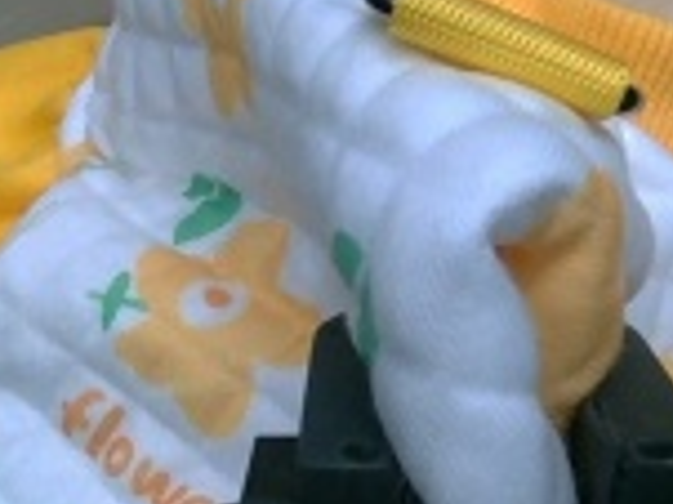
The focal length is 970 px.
### please estimate depth for the surface at (381, 483)
7.6 centimetres.

### please estimate depth for the surface at (340, 448)
7.9 centimetres.

### please estimate depth for the surface at (644, 408)
8.2 centimetres.

### please estimate depth for the surface at (519, 501)
7.4 centimetres.

### please estimate depth for the surface at (652, 479)
7.4 centimetres.

### please estimate depth for the surface at (479, 238)
7.3 centimetres.

